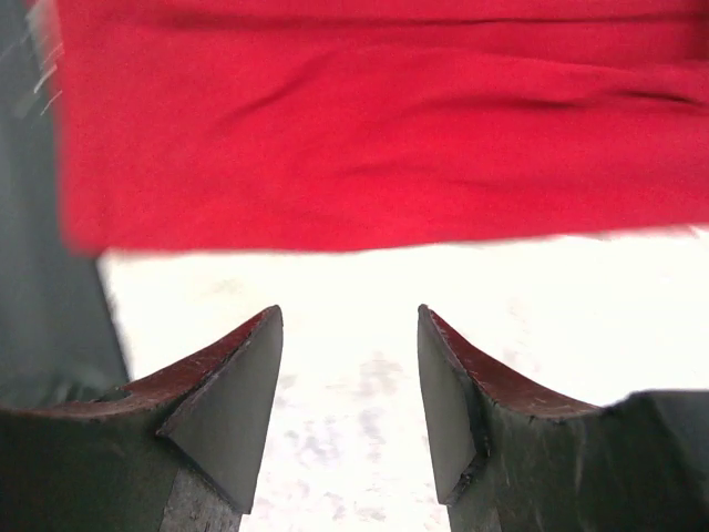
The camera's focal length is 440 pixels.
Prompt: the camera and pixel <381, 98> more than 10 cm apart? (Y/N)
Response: Y

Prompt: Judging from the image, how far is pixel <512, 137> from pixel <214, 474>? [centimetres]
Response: about 23.9 cm

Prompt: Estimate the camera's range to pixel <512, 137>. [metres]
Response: about 0.258 m

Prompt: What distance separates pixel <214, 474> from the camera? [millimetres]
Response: about 85 mm

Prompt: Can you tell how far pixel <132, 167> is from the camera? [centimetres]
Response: about 25.6 cm

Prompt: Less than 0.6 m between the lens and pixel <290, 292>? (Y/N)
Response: Y

